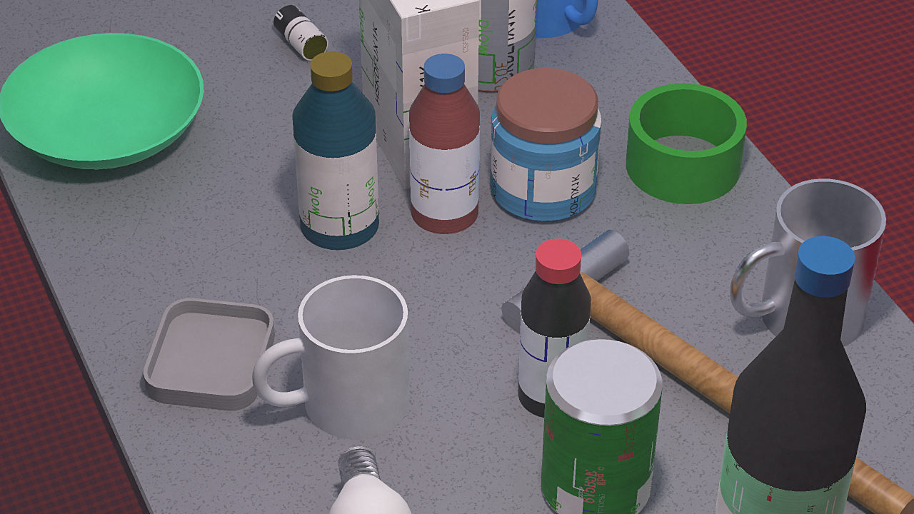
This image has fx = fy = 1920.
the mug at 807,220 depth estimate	4.6 feet
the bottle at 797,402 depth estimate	3.5 feet
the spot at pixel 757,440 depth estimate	3.6 feet
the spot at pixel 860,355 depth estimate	4.5 feet
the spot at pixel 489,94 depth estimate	5.3 feet
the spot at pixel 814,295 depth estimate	3.4 feet
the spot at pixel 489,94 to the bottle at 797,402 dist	2.0 feet
